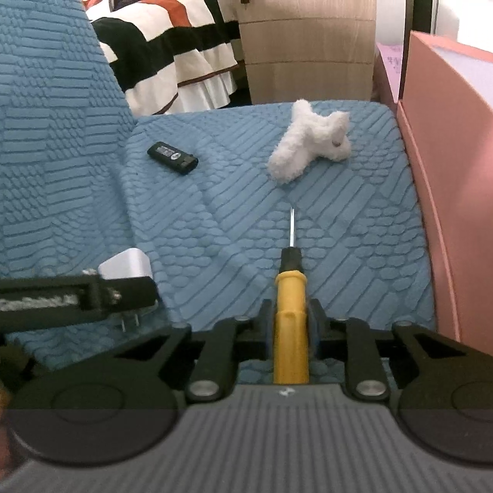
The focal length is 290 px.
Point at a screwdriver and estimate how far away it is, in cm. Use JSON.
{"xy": [291, 360], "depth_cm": 11.4}
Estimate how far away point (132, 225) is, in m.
0.23
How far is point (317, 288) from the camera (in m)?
0.19
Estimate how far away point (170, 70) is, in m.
0.49
